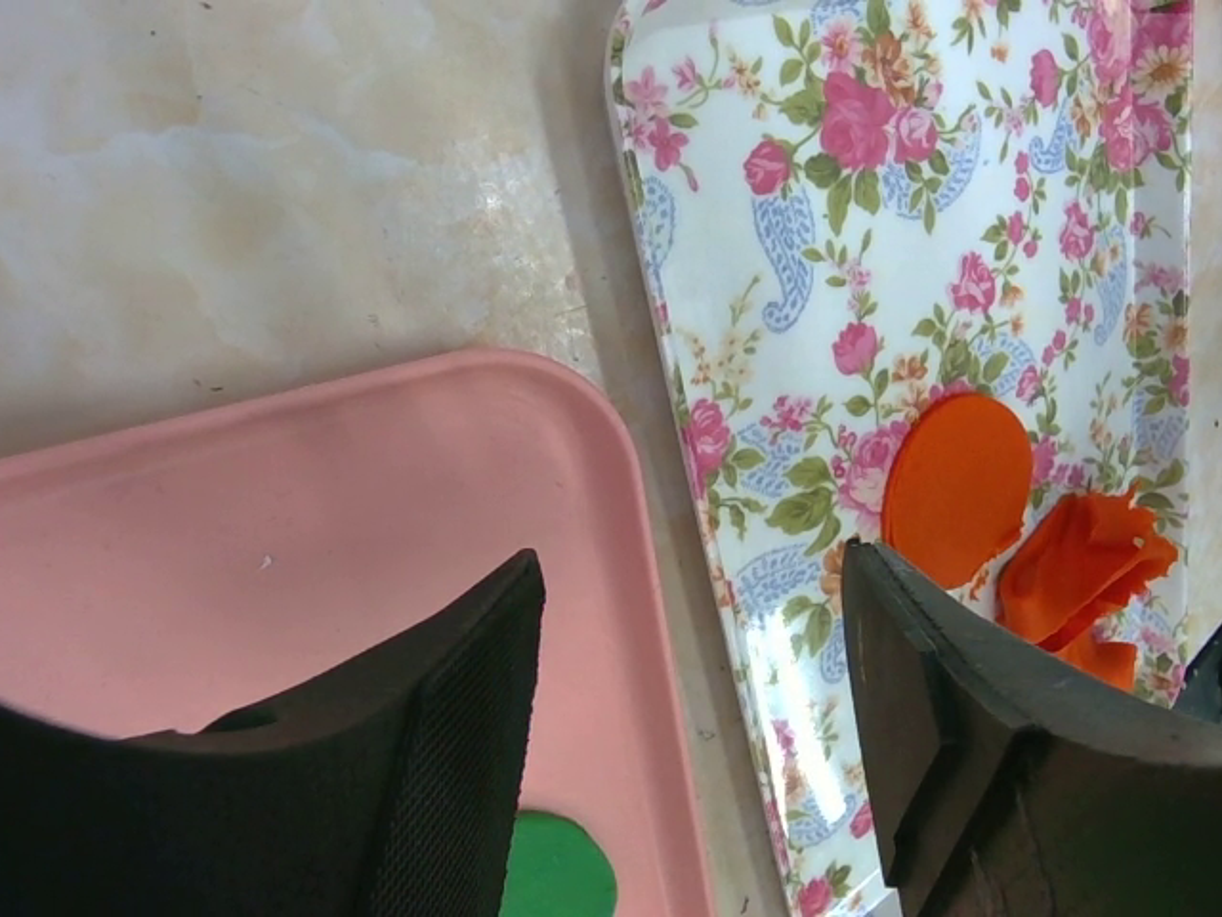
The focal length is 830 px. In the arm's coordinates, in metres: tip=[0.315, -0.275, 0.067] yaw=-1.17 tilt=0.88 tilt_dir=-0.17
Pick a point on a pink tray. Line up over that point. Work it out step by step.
Pink tray: pixel (136, 574)
Going straight down, the gripper lands at: (592, 515)
Error right in the picture ≈ -0.086 m
Error up in the picture ≈ 0.000 m
Picture right, in the arm's axes = (cos(yaw), sin(yaw)) = (cos(-1.17), sin(-1.17)) = (0.390, -0.921)
Picture up, in the arm's axes = (-sin(yaw), cos(yaw)) = (0.921, 0.390)
Move = error right × picture right + error up × picture up = -0.086 × (0.390, -0.921) + 0.000 × (0.921, 0.390) = (-0.034, 0.079) m
Target = tip + move = (0.315, -0.275) + (-0.034, 0.079) = (0.281, -0.196) m
Distance to move = √((-0.034)² + 0.079²) = 0.086 m
Lined up already (within 0.02 m)? 0.086 ≥ 0.02, so no
